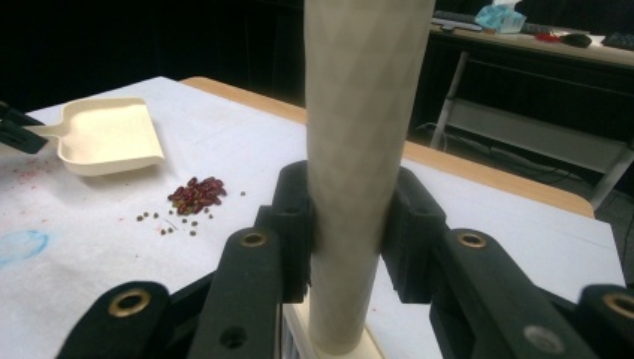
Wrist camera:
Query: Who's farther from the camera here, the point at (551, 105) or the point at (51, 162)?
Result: the point at (551, 105)
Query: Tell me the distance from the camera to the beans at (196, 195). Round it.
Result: 37cm
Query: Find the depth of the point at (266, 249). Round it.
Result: 7cm
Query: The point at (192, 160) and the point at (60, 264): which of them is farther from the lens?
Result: the point at (192, 160)
